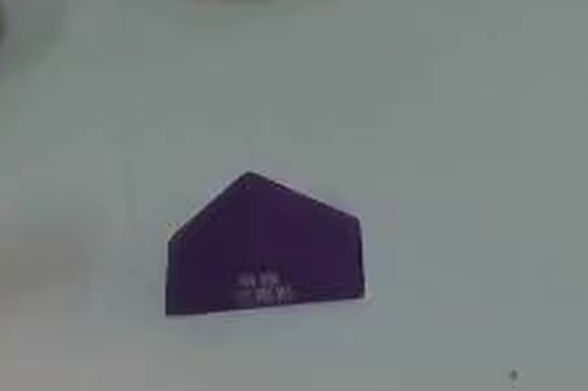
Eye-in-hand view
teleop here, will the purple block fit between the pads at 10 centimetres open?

Yes

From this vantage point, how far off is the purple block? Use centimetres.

48.5 centimetres

